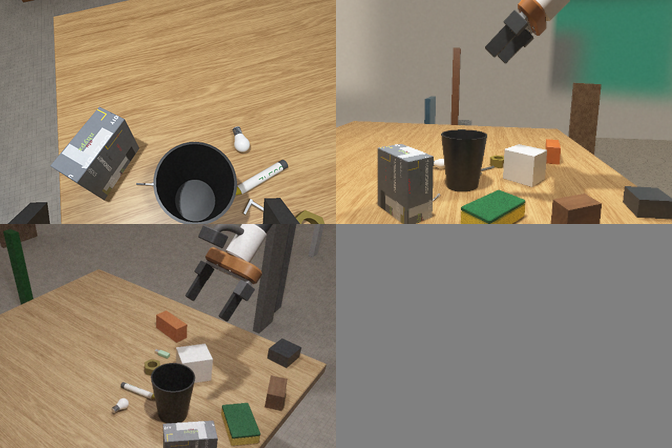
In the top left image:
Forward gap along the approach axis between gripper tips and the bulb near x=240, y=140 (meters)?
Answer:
The fingertips would draw even with the bulb near x=240, y=140 after a forward move of 0.267 m.
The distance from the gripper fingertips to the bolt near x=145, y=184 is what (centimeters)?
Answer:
The bolt near x=145, y=184 sits 27.5 cm from the gripper's fingertips.
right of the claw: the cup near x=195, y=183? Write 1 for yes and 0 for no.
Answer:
1
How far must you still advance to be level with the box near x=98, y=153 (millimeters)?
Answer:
Projected onto the approach axis, the distance from the fingertips to the box near x=98, y=153 comes to 188 mm.
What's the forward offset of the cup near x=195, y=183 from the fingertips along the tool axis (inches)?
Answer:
The remaining forward travel before the fingers are even with the cup near x=195, y=183 is 9.7 in.
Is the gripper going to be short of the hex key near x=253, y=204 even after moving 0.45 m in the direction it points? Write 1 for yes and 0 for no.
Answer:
0
